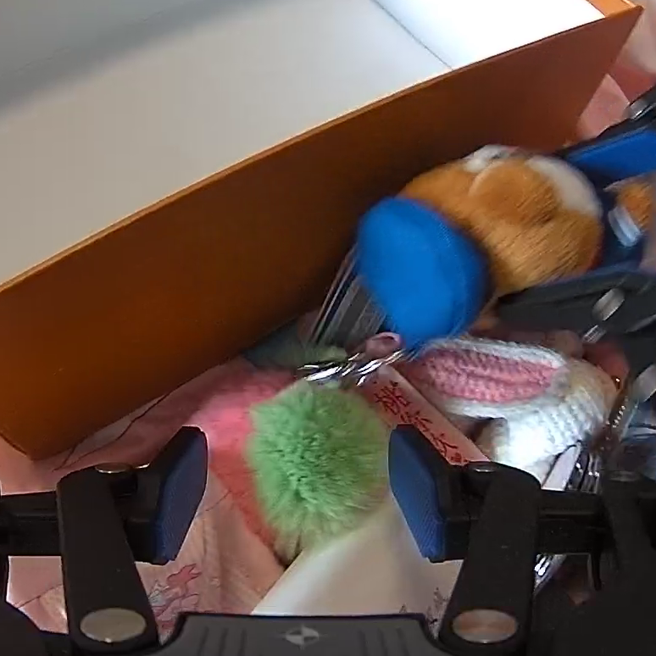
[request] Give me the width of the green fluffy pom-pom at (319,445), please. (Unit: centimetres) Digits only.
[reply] 4.6
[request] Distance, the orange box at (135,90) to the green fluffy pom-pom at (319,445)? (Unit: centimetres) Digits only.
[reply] 22.6
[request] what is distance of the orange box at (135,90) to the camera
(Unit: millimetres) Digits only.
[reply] 323
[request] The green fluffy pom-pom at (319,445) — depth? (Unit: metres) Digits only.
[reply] 0.190
